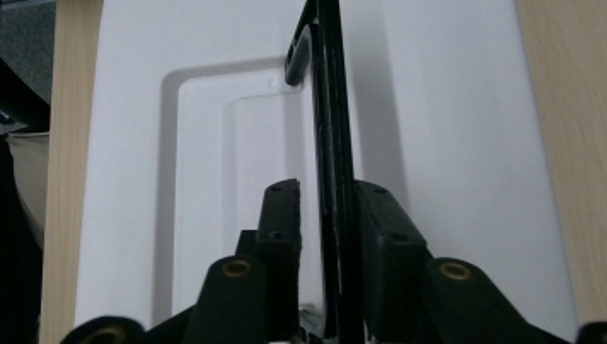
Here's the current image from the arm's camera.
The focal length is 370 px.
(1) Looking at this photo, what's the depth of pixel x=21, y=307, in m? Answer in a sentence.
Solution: From the viewpoint of this photo, pixel x=21, y=307 is 0.351 m away.
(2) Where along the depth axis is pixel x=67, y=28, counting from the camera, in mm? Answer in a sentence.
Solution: The camera sees pixel x=67, y=28 at a depth of 343 mm.
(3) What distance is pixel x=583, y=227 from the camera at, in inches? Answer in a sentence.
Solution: Relative to the camera, pixel x=583, y=227 sits at a depth of 10.2 in.
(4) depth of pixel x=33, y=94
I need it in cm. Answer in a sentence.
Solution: Looking through the camera, pixel x=33, y=94 is about 53.2 cm away.
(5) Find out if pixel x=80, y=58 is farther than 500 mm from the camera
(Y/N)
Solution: N
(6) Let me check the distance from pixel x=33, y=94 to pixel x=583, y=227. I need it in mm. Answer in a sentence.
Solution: The segment joining pixel x=33, y=94 and pixel x=583, y=227 has a length of 672 mm.
